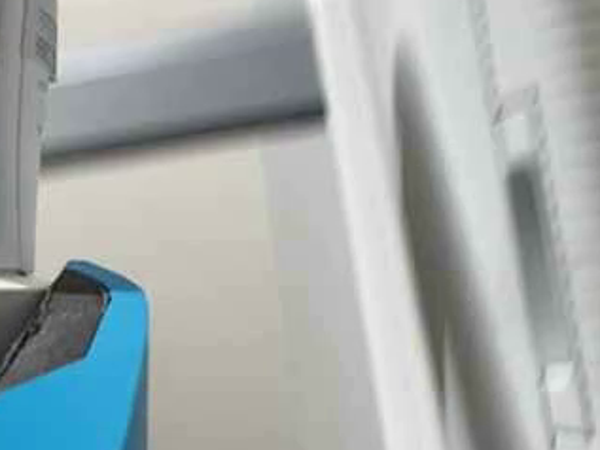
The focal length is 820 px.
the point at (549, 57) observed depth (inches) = 10.6
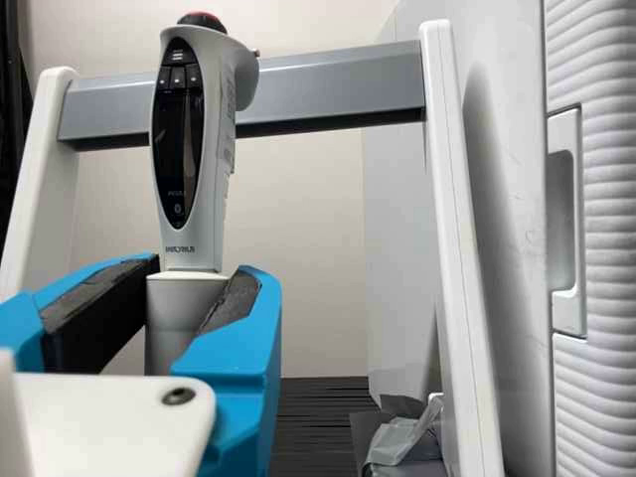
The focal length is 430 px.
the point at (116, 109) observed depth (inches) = 11.7
